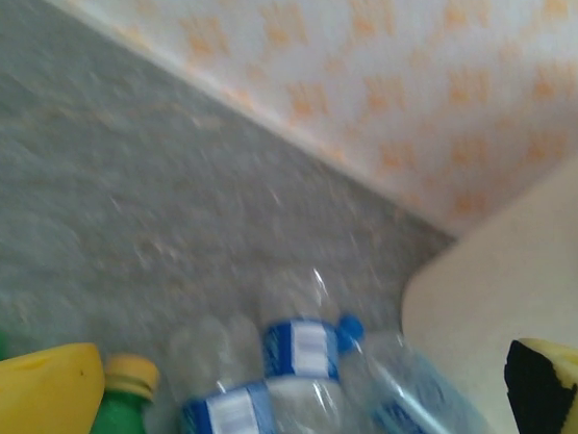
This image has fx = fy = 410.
the green bottle at (121, 423) depth ... 21.6 cm.
point (102, 150) vs point (566, 298) closest ... Point (566, 298).
proximity winner point (465, 45) vs the bin wall at (512, 283) ... The bin wall at (512, 283).
farther from viewpoint point (378, 0) vs point (473, 209) ... Point (473, 209).
camera-to-point (192, 170) distance ... 39.5 cm.
point (359, 36) z-depth ... 44.4 cm.
